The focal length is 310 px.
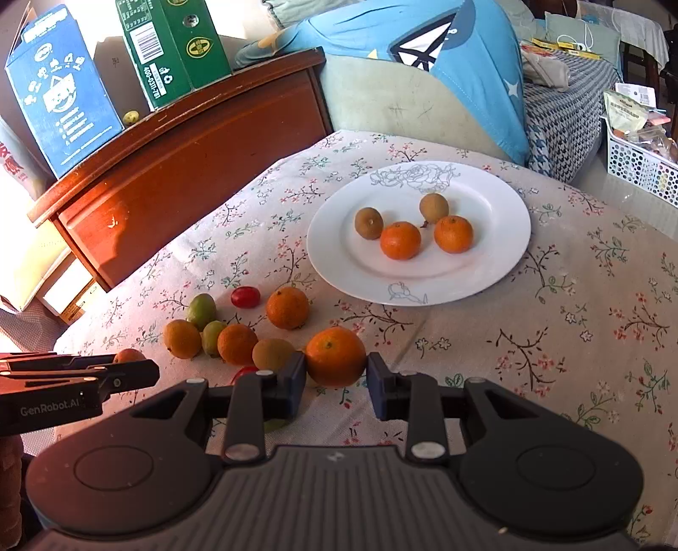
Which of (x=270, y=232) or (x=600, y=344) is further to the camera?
(x=270, y=232)

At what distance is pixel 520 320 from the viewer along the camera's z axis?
0.626 feet

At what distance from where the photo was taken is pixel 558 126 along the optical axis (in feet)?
1.339

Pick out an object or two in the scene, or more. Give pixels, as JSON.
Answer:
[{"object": "white perforated basket", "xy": [640, 165]}]

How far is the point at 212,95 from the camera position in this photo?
34.1 centimetres

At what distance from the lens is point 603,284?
181 mm

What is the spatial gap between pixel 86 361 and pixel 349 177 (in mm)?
345

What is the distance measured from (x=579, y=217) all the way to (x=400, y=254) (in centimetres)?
18.7

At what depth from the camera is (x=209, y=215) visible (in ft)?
1.359

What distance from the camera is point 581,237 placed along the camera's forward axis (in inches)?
8.45

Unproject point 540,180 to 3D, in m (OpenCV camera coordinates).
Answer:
(0.223, -0.112, 0.273)

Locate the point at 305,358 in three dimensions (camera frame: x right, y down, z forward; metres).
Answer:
(-0.012, 0.032, 0.136)

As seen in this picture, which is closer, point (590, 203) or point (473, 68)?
point (590, 203)

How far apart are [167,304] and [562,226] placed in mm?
403

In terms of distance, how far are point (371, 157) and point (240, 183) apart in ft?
0.653

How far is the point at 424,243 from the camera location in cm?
25.9

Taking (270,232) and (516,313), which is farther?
(270,232)

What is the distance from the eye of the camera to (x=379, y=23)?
298 mm
